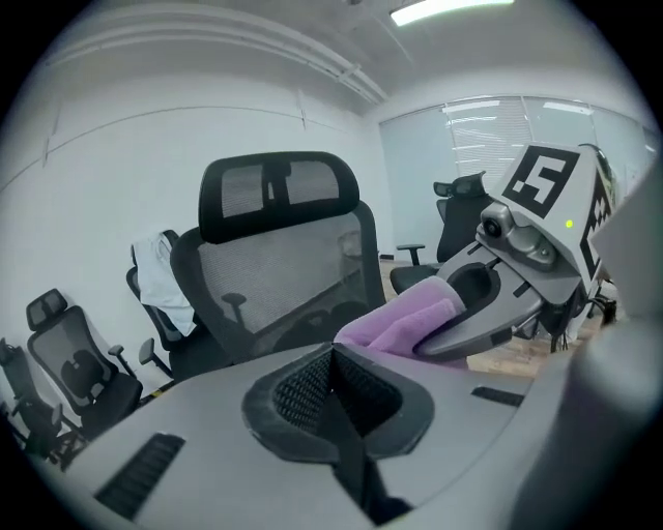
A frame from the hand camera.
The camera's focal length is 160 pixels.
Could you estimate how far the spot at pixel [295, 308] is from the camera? ~35.2 cm
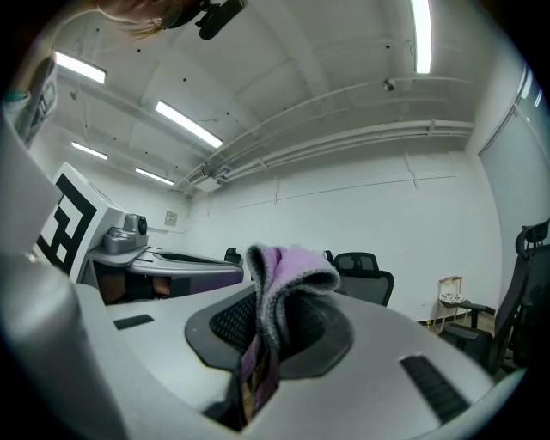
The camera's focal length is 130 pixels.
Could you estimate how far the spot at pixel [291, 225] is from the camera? ~225.5 cm
